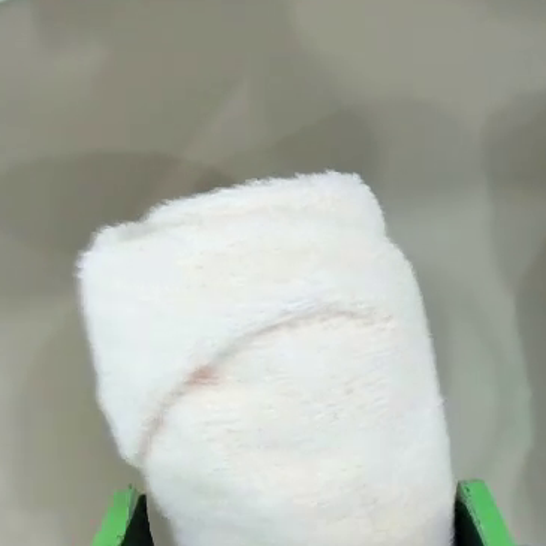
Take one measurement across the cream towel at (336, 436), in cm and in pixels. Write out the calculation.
True size ≈ 6.4 cm
Edges: (145, 475), (442, 415)
Size in the image = √((442 − 145)² + (475 − 415)²) = 303 px
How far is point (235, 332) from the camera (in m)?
0.095
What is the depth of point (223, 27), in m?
0.154
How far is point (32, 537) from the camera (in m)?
0.161
